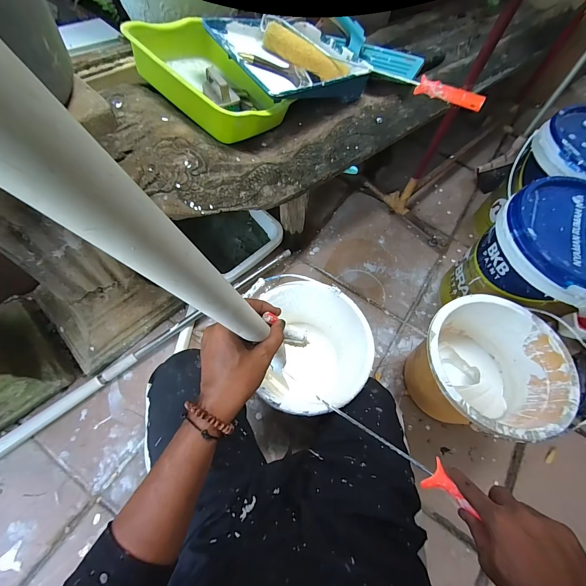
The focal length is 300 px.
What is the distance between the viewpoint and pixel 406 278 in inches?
38.61

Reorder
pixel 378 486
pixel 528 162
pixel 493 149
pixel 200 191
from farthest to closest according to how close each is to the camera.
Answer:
1. pixel 493 149
2. pixel 528 162
3. pixel 200 191
4. pixel 378 486

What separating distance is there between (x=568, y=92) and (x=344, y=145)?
64.48 inches

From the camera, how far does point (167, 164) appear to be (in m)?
0.568

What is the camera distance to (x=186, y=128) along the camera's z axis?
1.983ft

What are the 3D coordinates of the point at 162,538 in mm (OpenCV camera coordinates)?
(-121, 227, 278)

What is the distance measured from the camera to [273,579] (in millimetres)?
318

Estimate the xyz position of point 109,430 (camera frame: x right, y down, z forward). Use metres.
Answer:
(-0.450, 0.336, 0.735)

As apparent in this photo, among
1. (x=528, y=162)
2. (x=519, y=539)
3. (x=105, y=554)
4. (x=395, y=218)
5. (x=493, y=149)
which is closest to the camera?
(x=105, y=554)

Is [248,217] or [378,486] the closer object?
[378,486]

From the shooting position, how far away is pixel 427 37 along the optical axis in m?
1.045

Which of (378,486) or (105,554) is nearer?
(105,554)

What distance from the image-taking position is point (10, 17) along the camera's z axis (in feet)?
0.905

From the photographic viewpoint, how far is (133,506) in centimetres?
29.6

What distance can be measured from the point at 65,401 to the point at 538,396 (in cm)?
110.1

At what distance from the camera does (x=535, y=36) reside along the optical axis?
102.4 centimetres

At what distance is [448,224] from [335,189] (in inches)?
16.84

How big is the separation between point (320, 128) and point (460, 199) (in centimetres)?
68.6

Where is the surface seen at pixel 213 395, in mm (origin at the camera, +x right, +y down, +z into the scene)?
(-88, 113, 331)

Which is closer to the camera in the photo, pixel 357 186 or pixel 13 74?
pixel 13 74

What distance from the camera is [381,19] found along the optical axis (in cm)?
112.6

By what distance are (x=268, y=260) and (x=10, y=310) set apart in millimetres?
699

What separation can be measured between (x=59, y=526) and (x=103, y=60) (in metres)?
1.071
